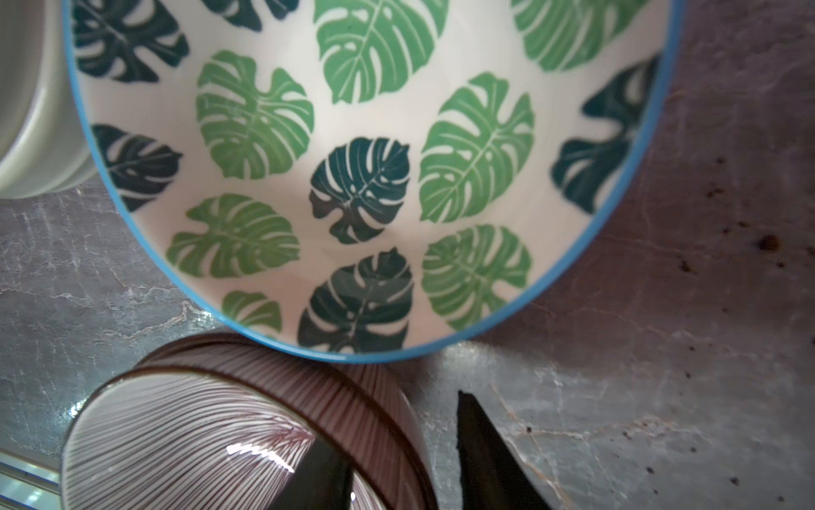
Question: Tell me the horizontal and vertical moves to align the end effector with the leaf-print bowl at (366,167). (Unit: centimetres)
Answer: Left 1.4 cm; up 6.7 cm.

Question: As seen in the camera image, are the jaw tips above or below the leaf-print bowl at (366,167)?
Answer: Below.

